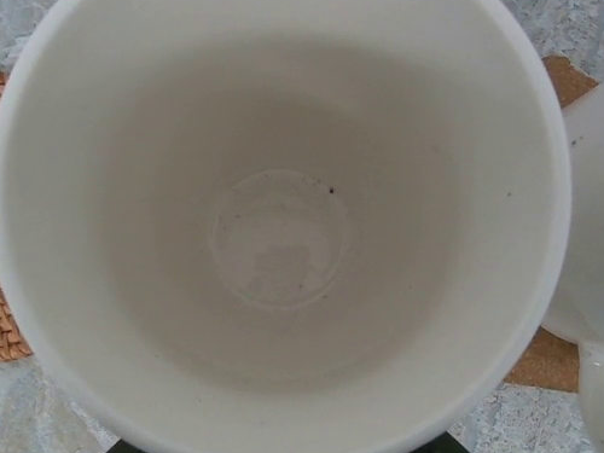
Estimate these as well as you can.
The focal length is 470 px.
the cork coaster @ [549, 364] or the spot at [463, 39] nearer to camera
It's the spot at [463, 39].
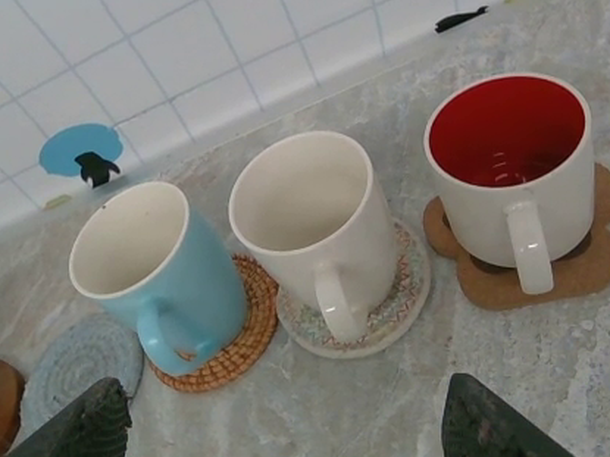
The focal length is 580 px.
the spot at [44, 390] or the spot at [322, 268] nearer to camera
It's the spot at [322, 268].
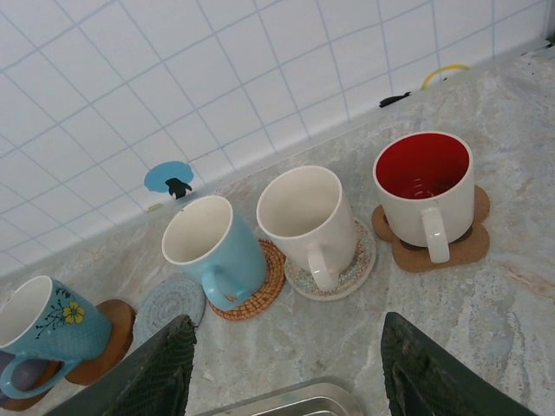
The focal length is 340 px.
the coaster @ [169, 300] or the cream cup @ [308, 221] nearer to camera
It's the cream cup.
